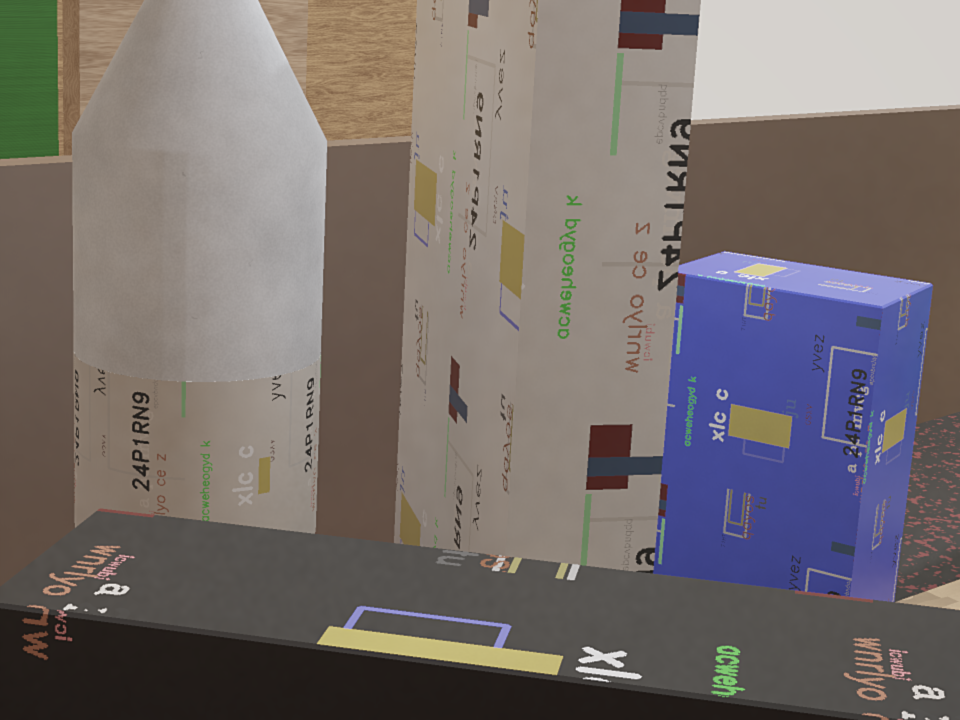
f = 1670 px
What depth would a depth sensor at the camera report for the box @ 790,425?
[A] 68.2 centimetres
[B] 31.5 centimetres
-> [A] 68.2 centimetres
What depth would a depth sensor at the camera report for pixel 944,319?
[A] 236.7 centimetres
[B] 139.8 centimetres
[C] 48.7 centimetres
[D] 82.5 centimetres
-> [B] 139.8 centimetres
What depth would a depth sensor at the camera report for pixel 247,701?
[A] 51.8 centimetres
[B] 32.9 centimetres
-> [B] 32.9 centimetres
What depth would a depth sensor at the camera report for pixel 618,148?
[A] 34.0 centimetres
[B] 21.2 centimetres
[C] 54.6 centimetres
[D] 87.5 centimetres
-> [C] 54.6 centimetres
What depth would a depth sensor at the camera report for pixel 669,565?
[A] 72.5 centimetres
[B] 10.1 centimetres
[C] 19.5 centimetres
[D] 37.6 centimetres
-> [A] 72.5 centimetres
